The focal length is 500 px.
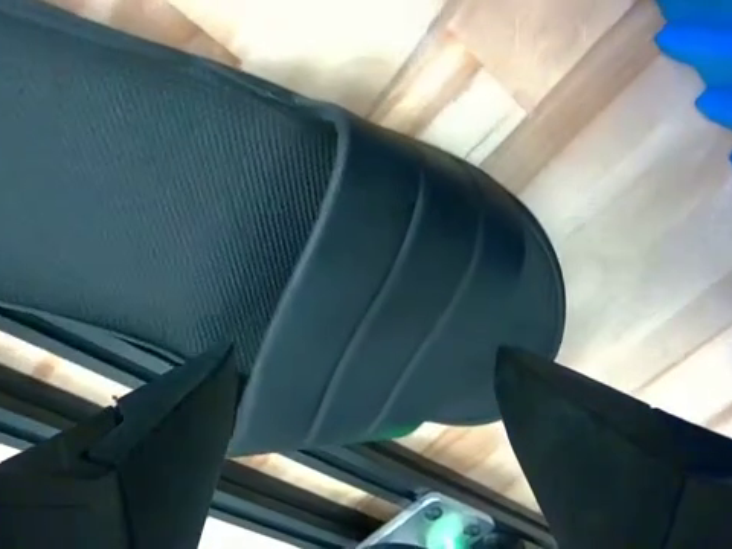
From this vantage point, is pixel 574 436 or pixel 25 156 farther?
pixel 25 156

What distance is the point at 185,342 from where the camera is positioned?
16.2 centimetres

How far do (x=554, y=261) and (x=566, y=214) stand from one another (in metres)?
0.028

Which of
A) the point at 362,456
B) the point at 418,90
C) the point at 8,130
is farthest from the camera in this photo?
the point at 362,456

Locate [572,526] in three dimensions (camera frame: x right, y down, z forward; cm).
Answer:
(3.3, 4.1, 8.2)

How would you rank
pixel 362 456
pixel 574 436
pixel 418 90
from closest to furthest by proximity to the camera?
pixel 574 436
pixel 418 90
pixel 362 456

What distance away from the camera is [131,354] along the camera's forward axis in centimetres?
18.3

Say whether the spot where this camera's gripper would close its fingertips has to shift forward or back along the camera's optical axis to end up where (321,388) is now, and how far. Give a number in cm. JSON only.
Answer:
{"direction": "forward", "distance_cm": 4.0}

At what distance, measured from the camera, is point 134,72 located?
4.83 inches

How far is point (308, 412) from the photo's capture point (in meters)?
0.153

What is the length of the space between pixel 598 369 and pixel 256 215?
0.657 feet

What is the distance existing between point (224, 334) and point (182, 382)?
0.084m

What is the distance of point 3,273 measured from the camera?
13.4cm

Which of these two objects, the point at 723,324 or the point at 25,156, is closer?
the point at 25,156

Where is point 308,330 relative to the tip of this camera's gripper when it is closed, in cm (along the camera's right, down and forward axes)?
(-1.7, -0.5, 2.7)

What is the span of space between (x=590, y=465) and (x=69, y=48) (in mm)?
143

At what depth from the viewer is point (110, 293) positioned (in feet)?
0.484

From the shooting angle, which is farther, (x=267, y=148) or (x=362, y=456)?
(x=362, y=456)

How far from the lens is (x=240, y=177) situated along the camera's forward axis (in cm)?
13.9

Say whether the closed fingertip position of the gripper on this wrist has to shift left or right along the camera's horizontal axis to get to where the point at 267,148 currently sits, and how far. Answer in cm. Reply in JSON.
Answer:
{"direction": "left", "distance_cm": 2.8}

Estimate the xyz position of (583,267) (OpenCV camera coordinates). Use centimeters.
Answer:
(9.4, -0.3, 22.4)

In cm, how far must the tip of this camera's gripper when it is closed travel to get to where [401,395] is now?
6.2

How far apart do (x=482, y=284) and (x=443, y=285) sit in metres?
0.016

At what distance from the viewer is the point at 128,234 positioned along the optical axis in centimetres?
14.1

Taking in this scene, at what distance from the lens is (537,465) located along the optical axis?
3.59 inches

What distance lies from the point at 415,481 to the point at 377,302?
0.492 ft

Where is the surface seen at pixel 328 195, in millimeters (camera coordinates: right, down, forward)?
(-10, -20, 123)
